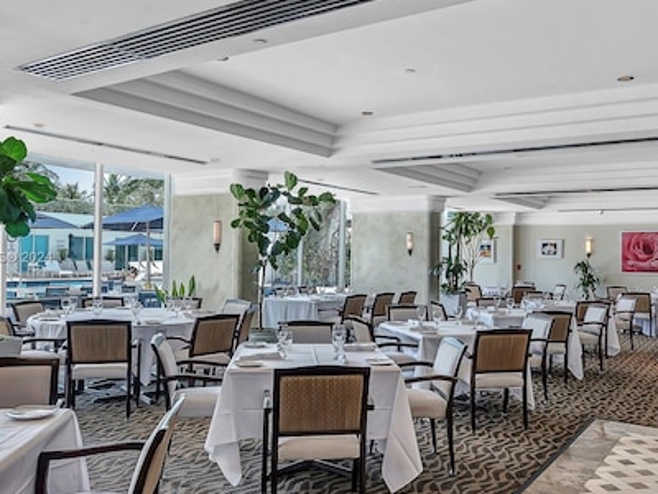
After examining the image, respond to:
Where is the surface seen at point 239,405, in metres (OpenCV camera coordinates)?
(-0.55, 0.98, 3.95)

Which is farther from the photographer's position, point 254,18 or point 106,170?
point 106,170

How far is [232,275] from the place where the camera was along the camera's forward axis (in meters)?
10.2

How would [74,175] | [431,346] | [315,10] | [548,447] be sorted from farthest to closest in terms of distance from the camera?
[74,175], [431,346], [548,447], [315,10]

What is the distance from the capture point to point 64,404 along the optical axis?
19.6 feet

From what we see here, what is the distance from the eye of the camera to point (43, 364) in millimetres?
3474

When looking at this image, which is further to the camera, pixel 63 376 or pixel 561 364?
pixel 561 364

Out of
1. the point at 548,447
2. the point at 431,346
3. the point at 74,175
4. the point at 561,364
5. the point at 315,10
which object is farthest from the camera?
the point at 74,175

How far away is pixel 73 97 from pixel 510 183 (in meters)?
8.31

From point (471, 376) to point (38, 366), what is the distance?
324 cm

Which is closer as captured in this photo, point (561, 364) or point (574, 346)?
point (574, 346)

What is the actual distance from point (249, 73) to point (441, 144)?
2499 mm

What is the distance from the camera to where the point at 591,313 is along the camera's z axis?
28.8 feet

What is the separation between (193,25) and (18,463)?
2661mm

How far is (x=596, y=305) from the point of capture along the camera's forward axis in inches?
360

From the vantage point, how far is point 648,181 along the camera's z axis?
10908 mm

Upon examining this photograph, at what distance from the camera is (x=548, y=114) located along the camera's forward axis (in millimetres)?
6755

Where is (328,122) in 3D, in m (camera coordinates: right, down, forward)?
(0.00, -1.59, 8.21)

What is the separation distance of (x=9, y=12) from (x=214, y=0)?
4.11ft

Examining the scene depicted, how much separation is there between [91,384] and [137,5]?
4.93m

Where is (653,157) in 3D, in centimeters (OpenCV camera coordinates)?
(456, -126, 869)

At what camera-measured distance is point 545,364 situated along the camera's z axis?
6.45m

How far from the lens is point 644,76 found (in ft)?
19.1
